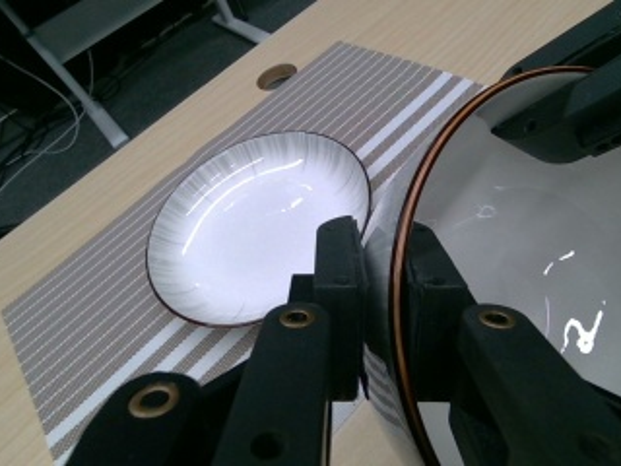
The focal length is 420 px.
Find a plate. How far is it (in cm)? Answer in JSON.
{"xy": [243, 214], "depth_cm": 35.9}
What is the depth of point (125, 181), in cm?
44.9
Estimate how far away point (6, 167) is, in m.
1.841
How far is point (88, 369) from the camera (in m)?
0.317
